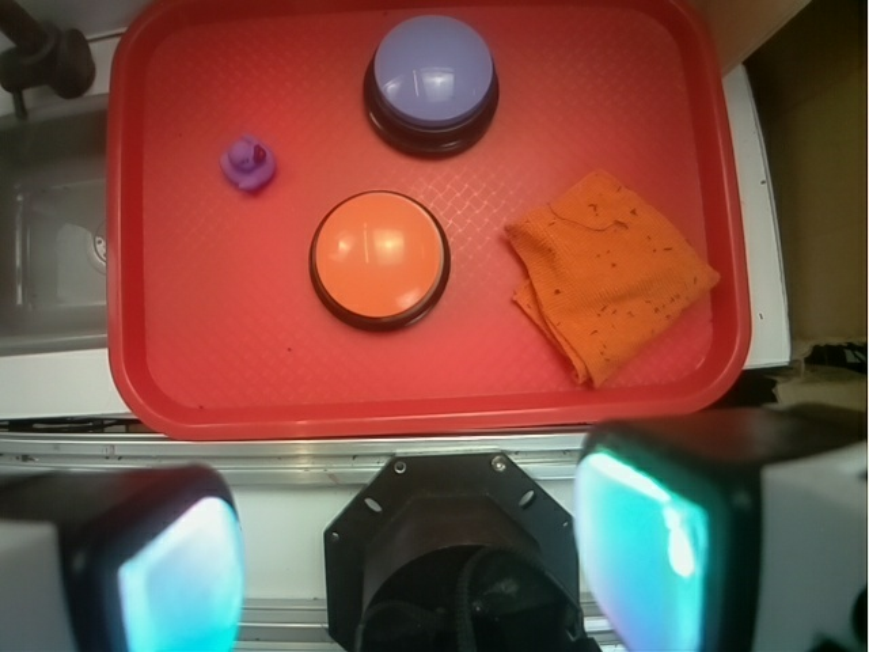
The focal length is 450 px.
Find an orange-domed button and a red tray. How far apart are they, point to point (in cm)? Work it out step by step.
Orange-domed button: pixel (379, 254), depth ~ 26.0 cm
Red tray: pixel (205, 353), depth ~ 28.4 cm
Difference across the image ~ 12.8 cm
Depth difference = 28.4 - 26.0 = 2.4 cm
Straight-line distance = sqrt(difference across the image**2 + depth difference**2) = sqrt(12.8**2 + 2.4**2) = 13.0 cm
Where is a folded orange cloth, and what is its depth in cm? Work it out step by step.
Pixel: (613, 272)
Opposite edges: (543, 206), (656, 336)
Size in pixels = sqrt((656 - 543)**2 + (336 - 206)**2) = 172 px
True size ~ 10.7 cm
Depth = focal length * true size / size in pixels = 450 * 10.7 / 172 = 28.0 cm
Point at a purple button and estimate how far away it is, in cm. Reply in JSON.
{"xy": [432, 83], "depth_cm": 26.0}
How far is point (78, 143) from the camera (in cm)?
29.9
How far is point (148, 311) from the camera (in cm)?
28.5
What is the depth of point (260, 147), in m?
0.271
